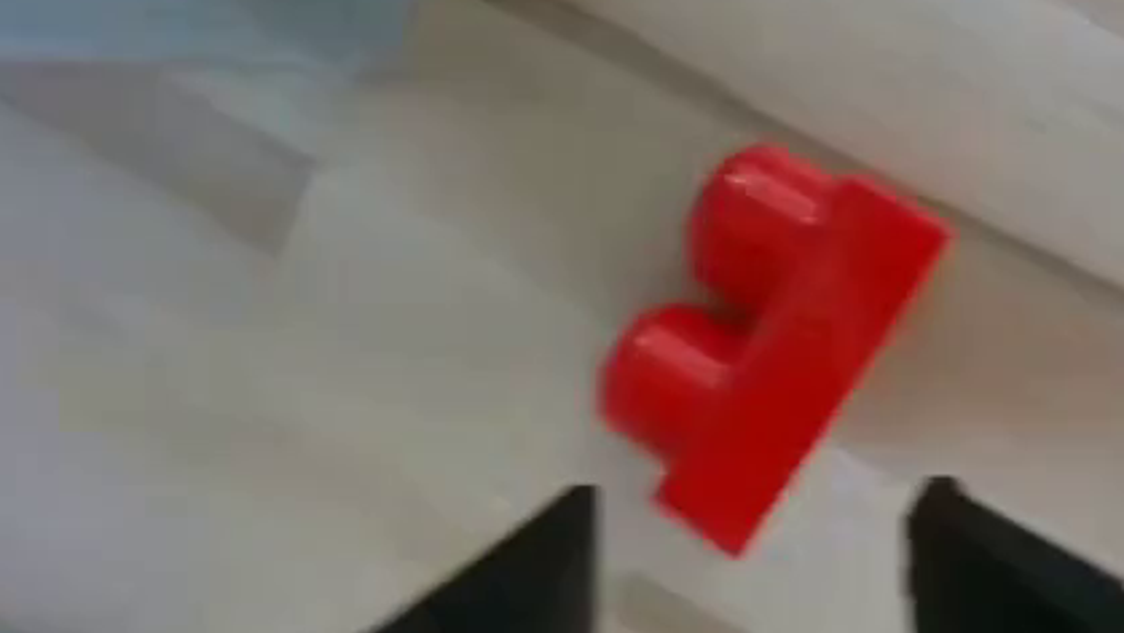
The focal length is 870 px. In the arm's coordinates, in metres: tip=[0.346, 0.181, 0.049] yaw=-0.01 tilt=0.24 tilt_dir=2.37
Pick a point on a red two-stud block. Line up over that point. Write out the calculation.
Red two-stud block: at (768, 344)
Going straight down, the gripper lands at: (759, 468)
Gap right in the image ≈ 0.001 m
Gap up in the image ≈ 0.018 m
Image right, in the arm's axes = (cos(yaw), sin(yaw)) = (cos(-0.01), sin(-0.01)) = (1.000, -0.010)
Image up, in the arm's axes = (-sin(yaw), cos(yaw)) = (0.010, 1.000)
Move = gap right × image right + gap up × image up = 0.001 × (1.000, -0.010) + 0.018 × (0.010, 1.000) = (0.001, 0.018) m
New position = tip + move = (0.346, 0.181) + (0.001, 0.018) = (0.347, 0.199) m
Length of the move = √(0.001² + 0.018²) = 0.018 m
Lined up before the move (within 0.02 m)? 0.018 < 0.02, so yes
